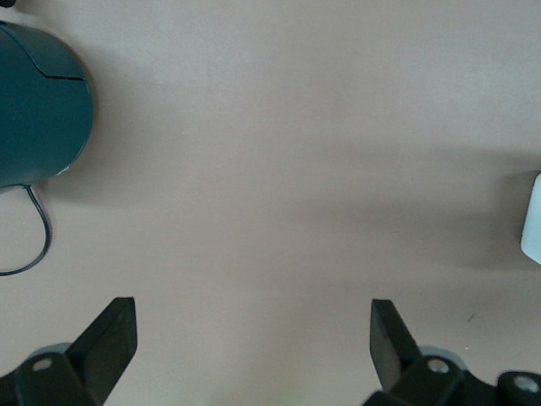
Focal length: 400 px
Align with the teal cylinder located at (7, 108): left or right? Left
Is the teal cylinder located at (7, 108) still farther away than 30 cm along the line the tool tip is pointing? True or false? False
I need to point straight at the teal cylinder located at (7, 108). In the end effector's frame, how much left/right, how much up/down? Left 26.8 cm; up 10.8 cm
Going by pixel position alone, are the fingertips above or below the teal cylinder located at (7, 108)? Below
